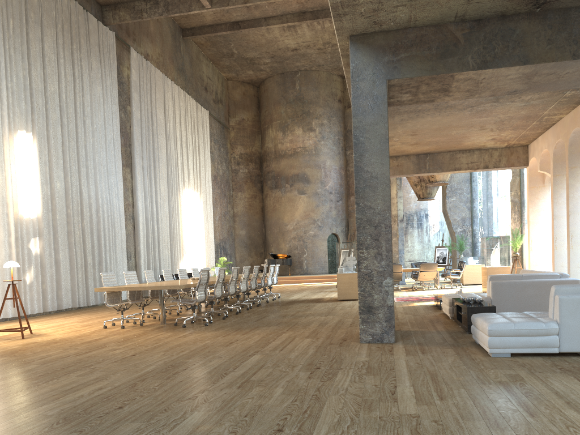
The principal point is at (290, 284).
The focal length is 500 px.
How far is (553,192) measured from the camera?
11.2 meters

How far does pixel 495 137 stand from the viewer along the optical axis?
11943 mm

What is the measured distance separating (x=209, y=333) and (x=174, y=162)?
1412cm

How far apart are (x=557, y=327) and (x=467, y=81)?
3.29 meters

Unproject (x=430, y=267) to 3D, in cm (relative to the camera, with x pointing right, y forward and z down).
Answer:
(441, 1565, -56)

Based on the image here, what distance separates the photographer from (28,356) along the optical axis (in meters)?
6.38

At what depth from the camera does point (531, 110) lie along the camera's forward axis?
9.74 metres

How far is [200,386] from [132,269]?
13.5 meters

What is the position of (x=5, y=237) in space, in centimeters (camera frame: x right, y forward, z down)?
(-637, 1115, -106)

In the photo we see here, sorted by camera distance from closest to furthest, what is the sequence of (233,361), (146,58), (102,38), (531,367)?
(531,367) < (233,361) < (102,38) < (146,58)

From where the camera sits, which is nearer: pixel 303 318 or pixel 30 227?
pixel 303 318

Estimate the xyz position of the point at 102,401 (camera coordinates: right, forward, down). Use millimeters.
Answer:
(-1525, 4054, 949)

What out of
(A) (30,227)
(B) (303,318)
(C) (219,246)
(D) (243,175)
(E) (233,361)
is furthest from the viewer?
(D) (243,175)

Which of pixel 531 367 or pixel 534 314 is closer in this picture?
pixel 531 367

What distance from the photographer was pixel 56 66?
1309 centimetres

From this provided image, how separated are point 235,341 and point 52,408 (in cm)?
325

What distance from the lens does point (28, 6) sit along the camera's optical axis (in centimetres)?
1210

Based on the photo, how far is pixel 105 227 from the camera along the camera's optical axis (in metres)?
15.1

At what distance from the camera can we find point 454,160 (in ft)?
43.7

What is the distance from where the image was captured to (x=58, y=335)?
8.37 metres

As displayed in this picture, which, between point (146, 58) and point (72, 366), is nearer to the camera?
point (72, 366)

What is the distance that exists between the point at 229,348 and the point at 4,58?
952 centimetres

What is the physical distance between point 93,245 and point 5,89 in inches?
184
